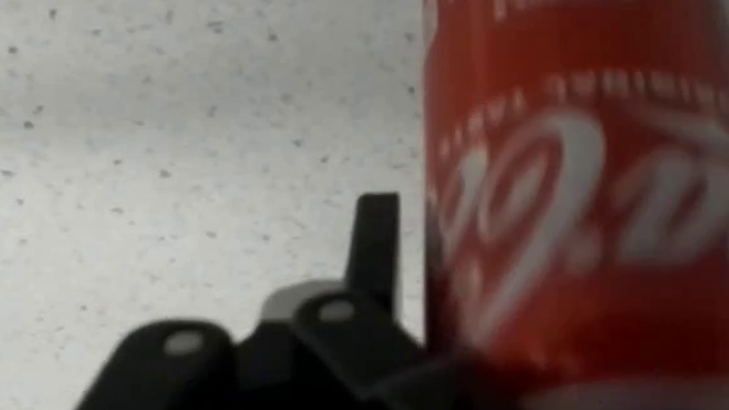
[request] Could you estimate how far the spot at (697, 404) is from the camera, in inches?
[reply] approximately 4.7 inches
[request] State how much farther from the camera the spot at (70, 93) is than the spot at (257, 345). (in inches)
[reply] approximately 3.5 inches
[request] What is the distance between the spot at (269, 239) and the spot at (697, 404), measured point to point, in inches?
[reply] approximately 5.9 inches
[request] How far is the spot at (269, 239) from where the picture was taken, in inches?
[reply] approximately 9.9 inches
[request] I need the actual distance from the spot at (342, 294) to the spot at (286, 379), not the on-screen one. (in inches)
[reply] approximately 0.6 inches
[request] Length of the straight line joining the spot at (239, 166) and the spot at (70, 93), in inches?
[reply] approximately 1.7 inches
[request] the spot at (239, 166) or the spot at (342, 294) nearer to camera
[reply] the spot at (342, 294)
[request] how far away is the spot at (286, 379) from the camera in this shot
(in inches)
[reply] approximately 4.6 inches
